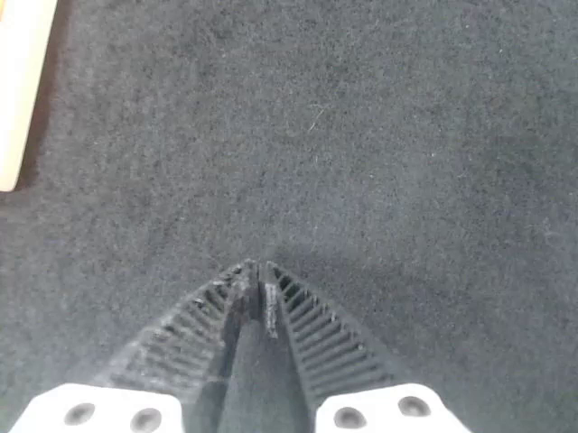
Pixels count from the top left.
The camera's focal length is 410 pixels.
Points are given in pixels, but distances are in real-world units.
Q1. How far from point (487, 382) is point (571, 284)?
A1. 47 millimetres.

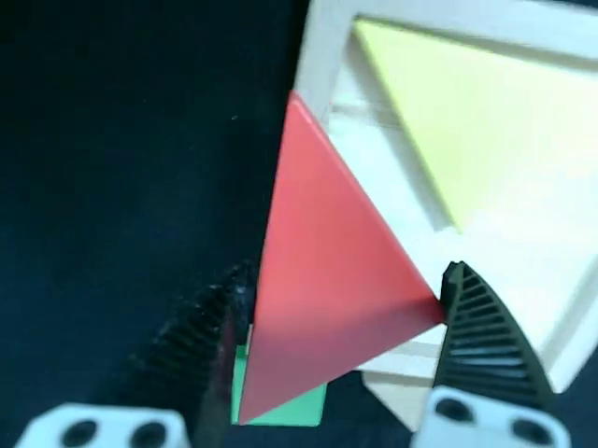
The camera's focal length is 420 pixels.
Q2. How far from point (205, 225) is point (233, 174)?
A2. 20 millimetres.

